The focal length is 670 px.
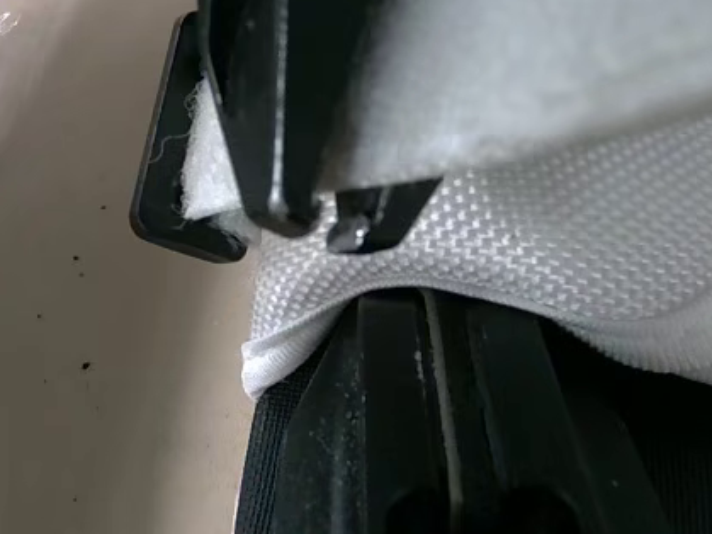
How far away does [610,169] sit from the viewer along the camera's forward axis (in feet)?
0.230

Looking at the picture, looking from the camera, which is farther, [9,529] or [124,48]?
[124,48]

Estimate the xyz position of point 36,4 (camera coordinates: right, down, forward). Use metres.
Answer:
(-0.103, -0.084, 0.208)

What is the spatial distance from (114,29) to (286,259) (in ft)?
0.479

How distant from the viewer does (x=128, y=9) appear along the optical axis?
0.192 meters

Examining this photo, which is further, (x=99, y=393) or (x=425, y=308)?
(x=99, y=393)

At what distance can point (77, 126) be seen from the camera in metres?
0.169

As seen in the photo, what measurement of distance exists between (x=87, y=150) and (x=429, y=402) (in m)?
0.132

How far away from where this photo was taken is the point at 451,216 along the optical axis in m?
0.068

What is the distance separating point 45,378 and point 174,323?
0.090ft

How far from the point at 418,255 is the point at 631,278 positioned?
0.022 m

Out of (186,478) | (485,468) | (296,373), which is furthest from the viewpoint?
(186,478)

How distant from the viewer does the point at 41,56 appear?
191 millimetres

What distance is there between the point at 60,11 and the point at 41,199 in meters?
0.079

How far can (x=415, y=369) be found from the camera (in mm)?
64

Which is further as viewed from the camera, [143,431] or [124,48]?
[124,48]

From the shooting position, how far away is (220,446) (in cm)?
11.5

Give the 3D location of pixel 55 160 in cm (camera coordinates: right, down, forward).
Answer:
(-7.5, -2.7, 16.5)

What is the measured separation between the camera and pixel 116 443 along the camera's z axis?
0.397 ft

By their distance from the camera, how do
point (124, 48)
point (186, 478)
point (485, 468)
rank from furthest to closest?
point (124, 48) > point (186, 478) > point (485, 468)

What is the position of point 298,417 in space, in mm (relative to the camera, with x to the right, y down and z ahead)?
(-6, 15, 69)

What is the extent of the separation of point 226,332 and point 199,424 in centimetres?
1.7

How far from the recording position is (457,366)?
64mm
